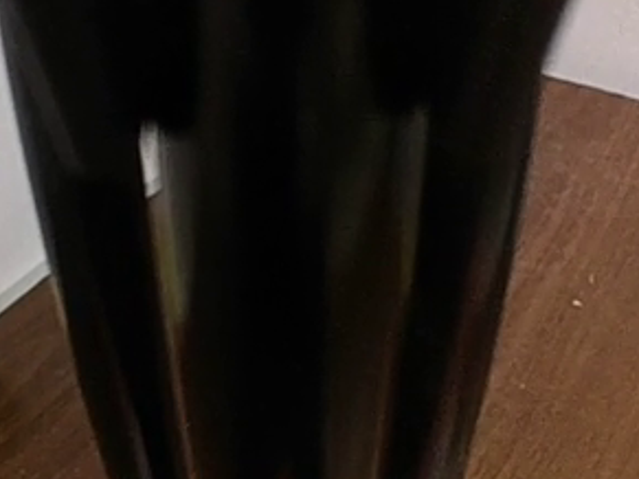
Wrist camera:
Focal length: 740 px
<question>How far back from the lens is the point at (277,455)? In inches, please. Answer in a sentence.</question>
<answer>The point at (277,455) lies at roughly 2.8 inches from the camera.</answer>
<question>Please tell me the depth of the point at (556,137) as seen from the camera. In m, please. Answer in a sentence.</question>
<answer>The point at (556,137) is at a depth of 0.554 meters.</answer>
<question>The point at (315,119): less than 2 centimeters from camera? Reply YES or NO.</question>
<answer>NO.</answer>
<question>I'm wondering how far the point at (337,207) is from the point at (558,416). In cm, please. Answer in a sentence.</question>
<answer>Going straight from the point at (558,416) to the point at (337,207) covers 34.4 centimeters.</answer>
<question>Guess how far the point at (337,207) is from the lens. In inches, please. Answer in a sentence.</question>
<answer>The point at (337,207) lies at roughly 2.4 inches from the camera.</answer>
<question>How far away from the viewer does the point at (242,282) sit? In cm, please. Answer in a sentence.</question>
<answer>In camera coordinates, the point at (242,282) has a depth of 6.3 centimeters.</answer>
